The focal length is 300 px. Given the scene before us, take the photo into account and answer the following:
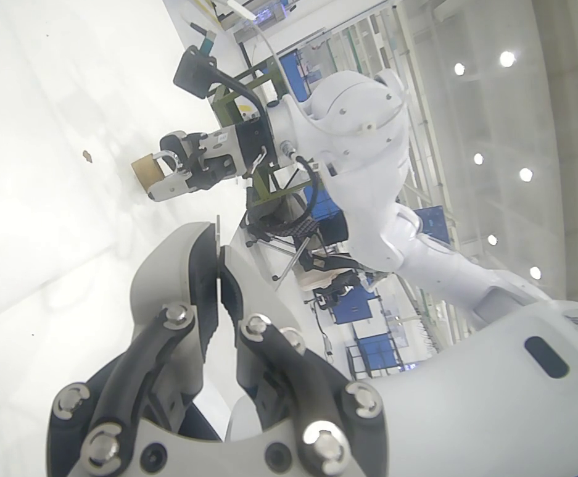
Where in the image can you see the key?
(218,228)

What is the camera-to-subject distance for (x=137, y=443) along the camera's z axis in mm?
54

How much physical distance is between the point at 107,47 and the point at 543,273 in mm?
5996

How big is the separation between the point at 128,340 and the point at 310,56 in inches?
225.66

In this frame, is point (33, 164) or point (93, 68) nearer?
point (33, 164)

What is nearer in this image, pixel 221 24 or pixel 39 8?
pixel 39 8

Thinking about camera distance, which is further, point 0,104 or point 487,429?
point 487,429

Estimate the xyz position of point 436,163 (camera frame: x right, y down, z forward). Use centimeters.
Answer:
(234.7, -120.8, 527.7)

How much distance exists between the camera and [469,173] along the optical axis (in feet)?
17.369

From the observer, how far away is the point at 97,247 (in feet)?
0.851

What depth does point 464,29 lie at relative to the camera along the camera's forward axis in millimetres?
4404

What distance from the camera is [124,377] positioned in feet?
0.213

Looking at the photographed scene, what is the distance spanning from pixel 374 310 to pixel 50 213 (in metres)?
5.104

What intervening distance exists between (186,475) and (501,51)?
5473mm

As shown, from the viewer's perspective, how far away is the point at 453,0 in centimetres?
435.5

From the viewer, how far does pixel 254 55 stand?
502.5cm

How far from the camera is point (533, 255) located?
4880mm

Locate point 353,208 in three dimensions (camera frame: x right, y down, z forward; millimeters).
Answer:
(83, -40, 417)
